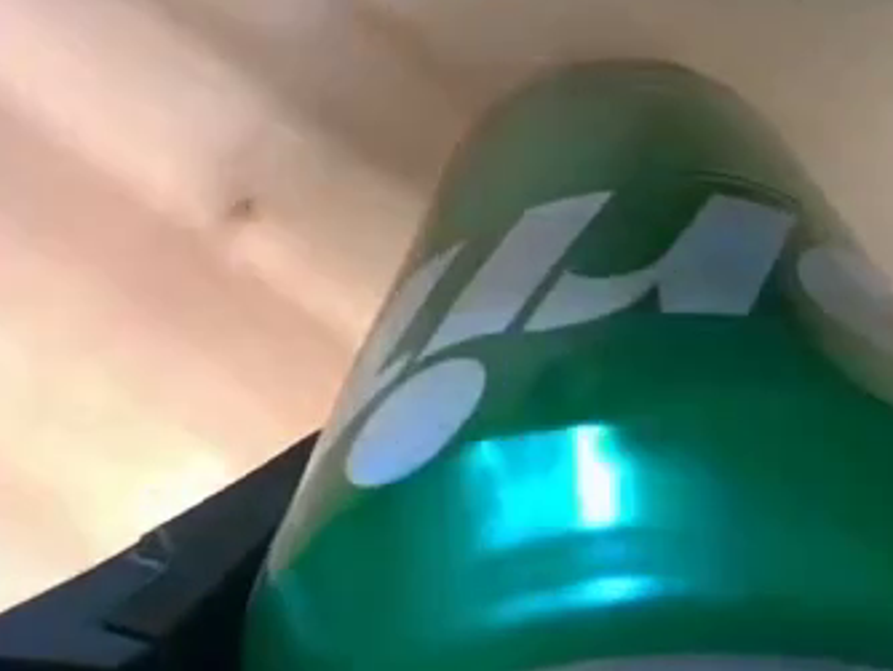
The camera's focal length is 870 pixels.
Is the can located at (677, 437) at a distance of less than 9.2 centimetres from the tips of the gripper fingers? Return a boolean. True
